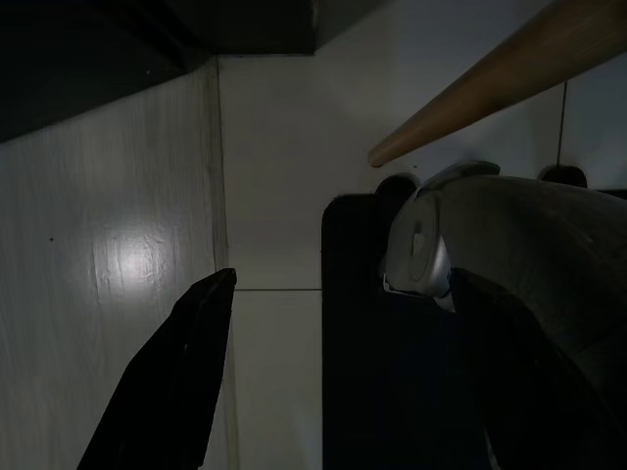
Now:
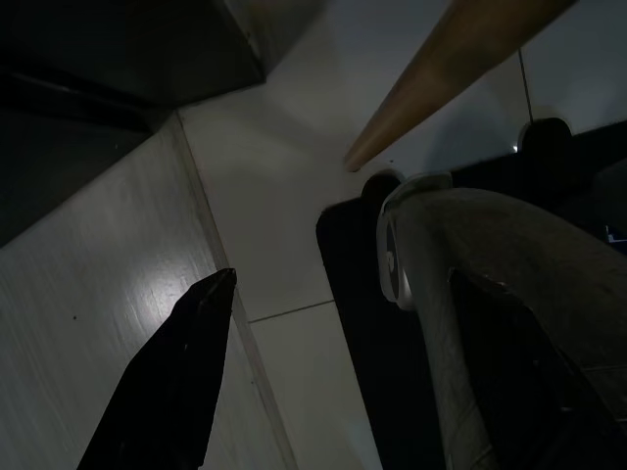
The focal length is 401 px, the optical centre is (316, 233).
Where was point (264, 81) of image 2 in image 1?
[312, 53]
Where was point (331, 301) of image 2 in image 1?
[318, 289]
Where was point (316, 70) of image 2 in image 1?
[367, 58]
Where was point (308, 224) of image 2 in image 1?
[316, 207]
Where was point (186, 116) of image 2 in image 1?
[225, 65]
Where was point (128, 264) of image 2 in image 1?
[123, 199]
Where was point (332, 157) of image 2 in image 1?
[358, 146]
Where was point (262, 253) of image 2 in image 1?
[262, 223]
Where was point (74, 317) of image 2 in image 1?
[51, 238]
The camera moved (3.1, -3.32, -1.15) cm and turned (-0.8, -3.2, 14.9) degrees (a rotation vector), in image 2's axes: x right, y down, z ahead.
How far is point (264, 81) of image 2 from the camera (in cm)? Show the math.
In image 1: (312, 53)
Lens distortion: small
Corrected for the turn = (312, 53) rotated by (0.8, 3.2, -14.9) degrees = (287, 51)
Shift in y = 51 - 81 = -30 px
Pixels from centre = 51 - 233 = -182 px
Depth = (focal length * move down - pixels from centre * move ahead) / shift = (401 * (-3.32) - (-182) * (-1.15)) / (-30) = (-1331.32 - 209.3) / (-30) = -1540.62 / (-30) = 51.4 cm
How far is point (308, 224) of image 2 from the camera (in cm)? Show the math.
In image 1: (316, 207)
Lens distortion: small
Corrected for the turn = (316, 207) rotated by (0.8, 3.2, -14.9) degrees = (331, 199)
Shift in y = 199 - 224 = -25 px
Pixels from centre = 199 - 233 = -34 px
Depth = (focal length * move down - pixels from centre * move ahead) / shift = (401 * (-3.32) - (-34) * (-1.15)) / (-25) = (-1331.32 - 39.1) / (-25) = -1370.42 / (-25) = 54.8 cm
